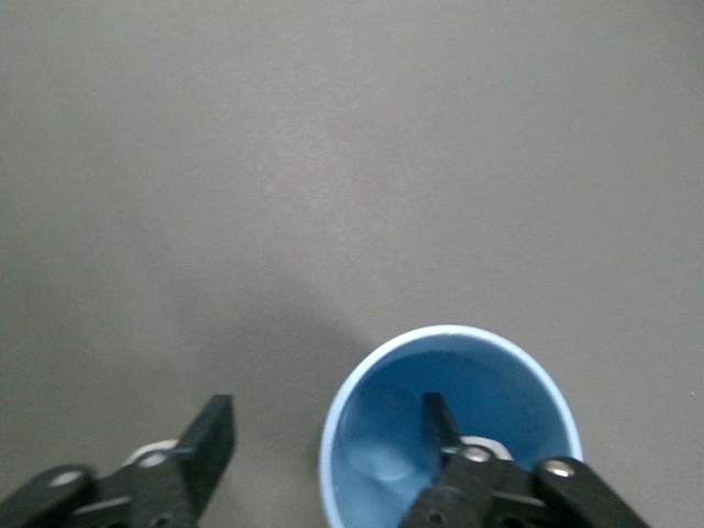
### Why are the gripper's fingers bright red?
The gripper's fingers are not red; they are black.

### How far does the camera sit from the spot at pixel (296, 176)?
Approximately 25.6 cm.

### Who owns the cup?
Can't tell from the photo.

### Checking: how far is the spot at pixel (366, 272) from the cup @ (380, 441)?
Approximately 9.1 cm.

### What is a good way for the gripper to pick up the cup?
Pinch its rim gently.

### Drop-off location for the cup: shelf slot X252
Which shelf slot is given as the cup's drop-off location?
The cup's drop-off location is shelf slot X252.

